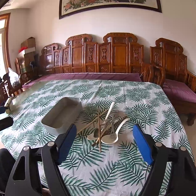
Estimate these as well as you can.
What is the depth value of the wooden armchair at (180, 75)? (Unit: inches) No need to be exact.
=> 39 in
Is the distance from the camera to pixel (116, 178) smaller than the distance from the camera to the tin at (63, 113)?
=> yes
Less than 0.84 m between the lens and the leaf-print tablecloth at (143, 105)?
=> yes
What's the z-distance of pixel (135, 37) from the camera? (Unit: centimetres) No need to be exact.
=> 107 cm
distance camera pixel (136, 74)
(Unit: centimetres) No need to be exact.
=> 120 cm
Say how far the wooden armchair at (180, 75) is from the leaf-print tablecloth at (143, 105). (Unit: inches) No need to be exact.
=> 49 in
